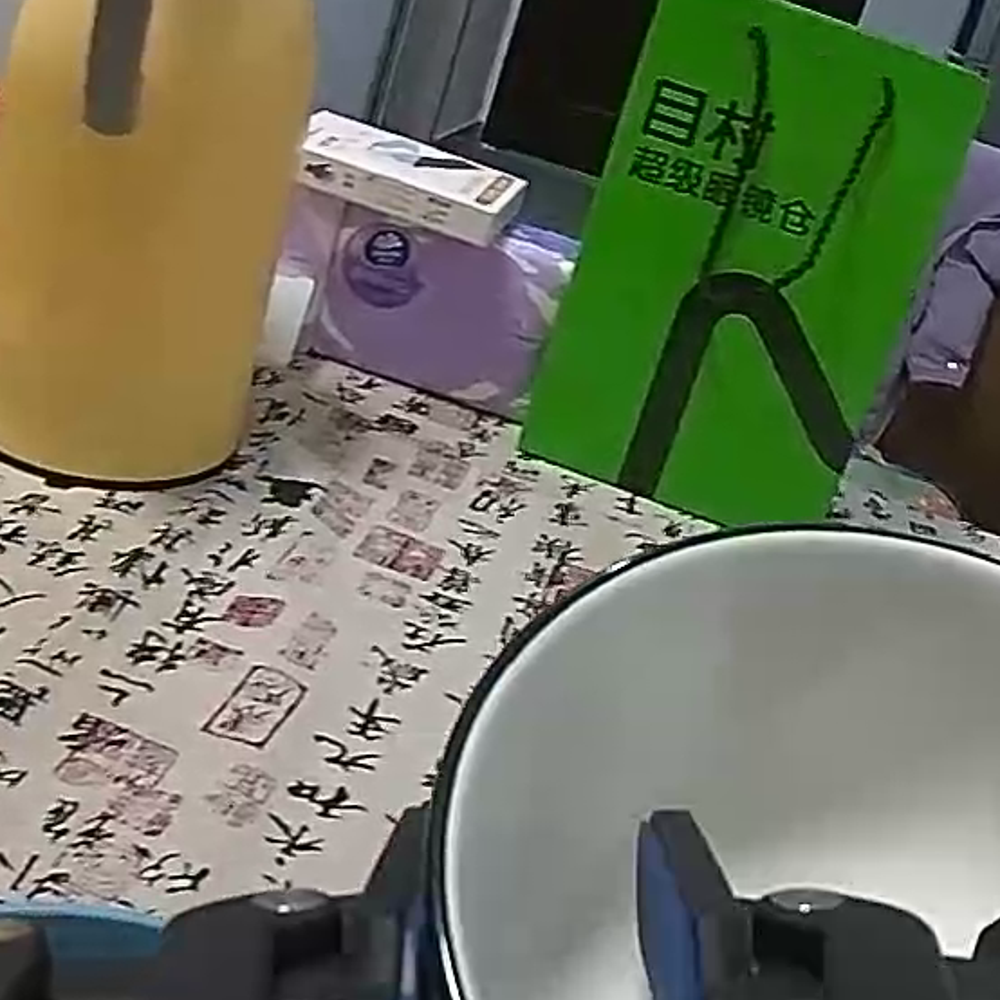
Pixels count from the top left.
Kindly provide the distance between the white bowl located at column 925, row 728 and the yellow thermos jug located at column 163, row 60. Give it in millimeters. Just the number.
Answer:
436
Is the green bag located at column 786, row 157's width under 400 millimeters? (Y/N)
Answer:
Y.
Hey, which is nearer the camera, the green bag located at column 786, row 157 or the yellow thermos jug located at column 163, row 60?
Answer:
yellow thermos jug
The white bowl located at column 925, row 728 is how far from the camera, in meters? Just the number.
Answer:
0.179
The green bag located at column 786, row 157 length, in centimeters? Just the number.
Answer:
27.5
